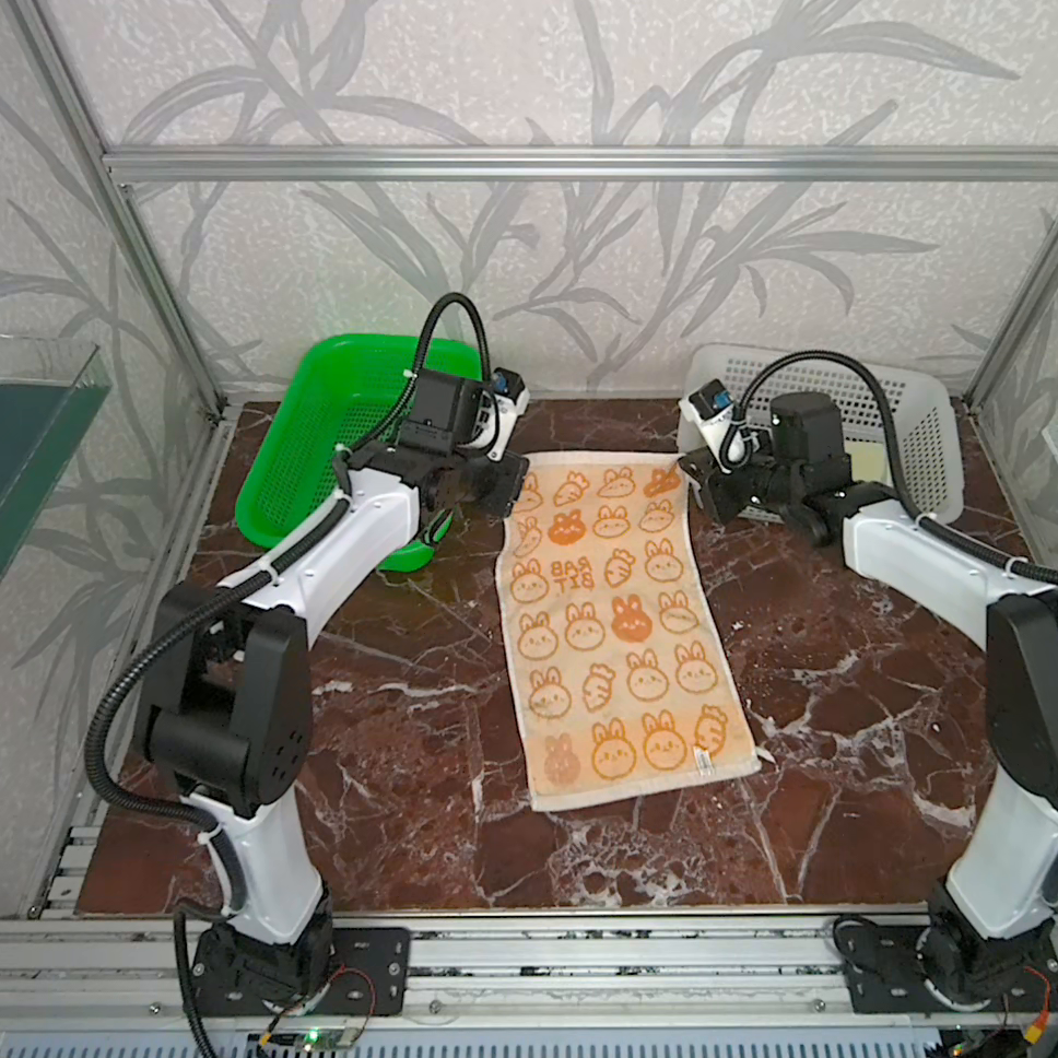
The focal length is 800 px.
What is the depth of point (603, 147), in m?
0.98
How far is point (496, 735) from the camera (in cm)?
90.5
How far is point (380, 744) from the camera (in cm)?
89.9
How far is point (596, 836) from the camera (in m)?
0.84
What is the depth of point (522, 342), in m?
1.20
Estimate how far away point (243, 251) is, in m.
1.08
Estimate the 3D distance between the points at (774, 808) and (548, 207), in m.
0.77
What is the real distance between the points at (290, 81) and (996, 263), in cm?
94.0
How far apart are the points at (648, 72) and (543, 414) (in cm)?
49.8
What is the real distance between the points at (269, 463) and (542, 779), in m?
0.53
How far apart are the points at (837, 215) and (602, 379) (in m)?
0.41
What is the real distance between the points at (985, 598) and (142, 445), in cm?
103.4
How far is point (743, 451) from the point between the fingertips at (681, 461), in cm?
12.0
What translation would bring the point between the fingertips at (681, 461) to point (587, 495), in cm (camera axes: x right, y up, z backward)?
-11.0, -4.1, -2.8
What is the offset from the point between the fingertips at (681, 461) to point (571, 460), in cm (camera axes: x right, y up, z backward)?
-13.0, 0.1, 0.2
